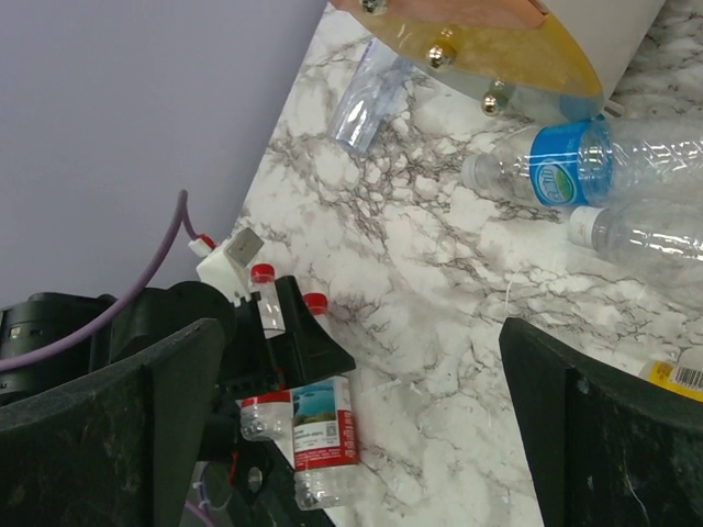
| fingertip-to-white cap located at x=584, y=214 lateral offset | right 15.8 centimetres |
| TCP lateral offset to the bottle located at x=323, y=416 | left 5.0 centimetres |
| depth at the white cap located at x=584, y=214 | 34.5 centimetres |
| fingertip approach distance the bottle located at x=323, y=416 | 11.1 centimetres |
